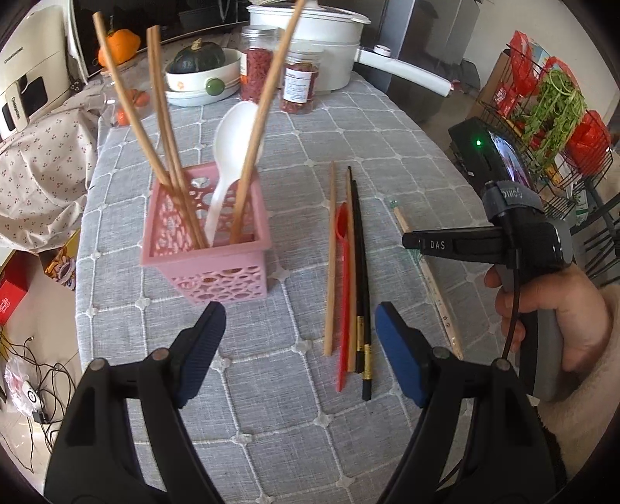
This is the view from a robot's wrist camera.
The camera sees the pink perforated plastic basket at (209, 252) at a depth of 5 in.
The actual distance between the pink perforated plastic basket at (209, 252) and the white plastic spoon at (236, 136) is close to 3 in.
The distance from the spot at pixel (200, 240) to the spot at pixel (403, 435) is 10 in.
